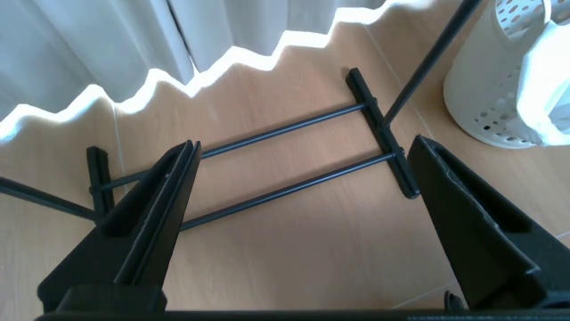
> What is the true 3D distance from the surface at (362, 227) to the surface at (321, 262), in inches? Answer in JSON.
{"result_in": 5.2}
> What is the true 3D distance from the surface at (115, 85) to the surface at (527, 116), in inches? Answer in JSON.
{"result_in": 36.8}
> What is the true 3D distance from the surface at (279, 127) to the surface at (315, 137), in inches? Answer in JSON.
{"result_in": 4.2}
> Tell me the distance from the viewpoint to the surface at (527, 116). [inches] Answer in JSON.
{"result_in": 20.3}
